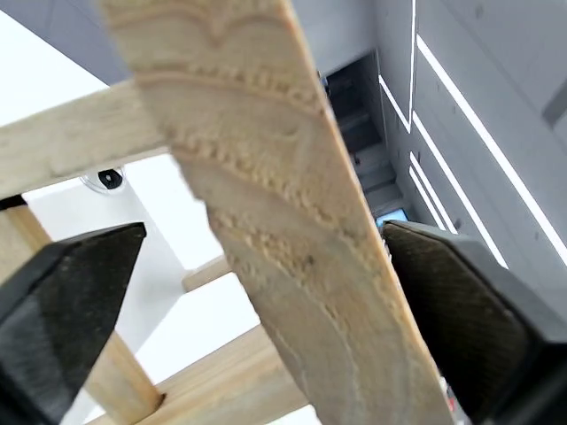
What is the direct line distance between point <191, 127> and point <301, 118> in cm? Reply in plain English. Straight-line distance, point <191, 127> to point <301, 118>: 2.5 cm.
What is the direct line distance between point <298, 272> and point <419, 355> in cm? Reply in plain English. Straight-line distance, point <298, 272> to point <419, 355>: 3.5 cm.
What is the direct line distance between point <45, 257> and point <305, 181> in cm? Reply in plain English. Straight-line distance, point <45, 257> to point <305, 181>: 6.2 cm.
